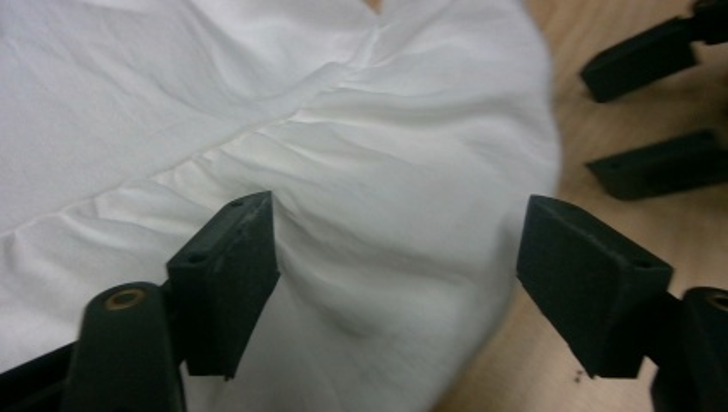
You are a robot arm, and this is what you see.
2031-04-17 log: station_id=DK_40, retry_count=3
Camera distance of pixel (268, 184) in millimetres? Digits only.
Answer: 174
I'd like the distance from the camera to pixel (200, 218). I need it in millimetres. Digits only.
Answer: 173
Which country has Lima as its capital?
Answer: Lima is the capital of Peru.
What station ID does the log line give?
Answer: The station ID is DK_40.
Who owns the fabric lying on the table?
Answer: The photo can't show that.
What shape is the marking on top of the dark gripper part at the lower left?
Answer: It is a round ring.
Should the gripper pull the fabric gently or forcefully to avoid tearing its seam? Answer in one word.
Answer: Gently
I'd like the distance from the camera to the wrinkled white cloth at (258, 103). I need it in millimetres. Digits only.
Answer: 208
